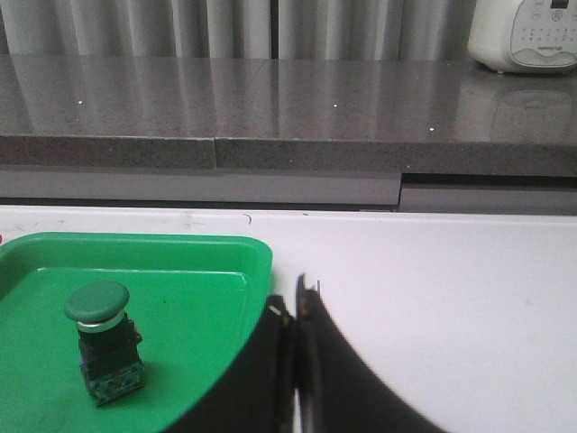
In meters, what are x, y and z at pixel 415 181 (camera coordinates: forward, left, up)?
(0.553, -0.161, 0.030)

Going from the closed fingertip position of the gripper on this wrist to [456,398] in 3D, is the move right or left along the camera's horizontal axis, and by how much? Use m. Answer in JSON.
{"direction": "right", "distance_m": 0.115}

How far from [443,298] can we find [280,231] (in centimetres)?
19.4

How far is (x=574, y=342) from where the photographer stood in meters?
0.357

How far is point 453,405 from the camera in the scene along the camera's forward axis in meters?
0.303

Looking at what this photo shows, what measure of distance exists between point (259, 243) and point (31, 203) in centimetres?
34.9

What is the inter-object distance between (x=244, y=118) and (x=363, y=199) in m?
0.195

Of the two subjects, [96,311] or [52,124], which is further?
[52,124]

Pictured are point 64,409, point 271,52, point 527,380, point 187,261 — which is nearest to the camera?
point 64,409

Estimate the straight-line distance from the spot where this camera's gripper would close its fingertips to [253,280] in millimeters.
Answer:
278

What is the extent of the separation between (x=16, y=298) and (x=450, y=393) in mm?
371

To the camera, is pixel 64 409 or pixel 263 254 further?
pixel 263 254

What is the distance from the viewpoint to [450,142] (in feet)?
1.679

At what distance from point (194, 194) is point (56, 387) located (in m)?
0.298

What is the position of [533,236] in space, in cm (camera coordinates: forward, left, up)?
(50.9, -28.2, -3.5)

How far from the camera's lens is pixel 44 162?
54.9cm

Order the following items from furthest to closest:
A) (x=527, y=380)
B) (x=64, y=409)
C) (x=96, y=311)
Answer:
(x=527, y=380)
(x=64, y=409)
(x=96, y=311)

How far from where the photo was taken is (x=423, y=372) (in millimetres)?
329

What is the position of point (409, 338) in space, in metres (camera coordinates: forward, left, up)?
(0.361, -0.100, -0.107)

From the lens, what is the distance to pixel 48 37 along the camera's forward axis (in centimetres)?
111.2

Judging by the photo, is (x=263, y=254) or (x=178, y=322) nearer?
(x=178, y=322)

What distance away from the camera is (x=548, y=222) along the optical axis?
541mm

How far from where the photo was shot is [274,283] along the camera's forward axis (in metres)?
0.427

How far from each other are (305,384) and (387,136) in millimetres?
481

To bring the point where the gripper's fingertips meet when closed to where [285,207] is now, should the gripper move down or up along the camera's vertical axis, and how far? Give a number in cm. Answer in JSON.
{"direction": "up", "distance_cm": 3.1}

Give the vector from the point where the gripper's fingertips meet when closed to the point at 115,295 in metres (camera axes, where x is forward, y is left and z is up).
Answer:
(0.171, 0.112, -0.026)

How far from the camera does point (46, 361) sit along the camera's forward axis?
0.336 meters
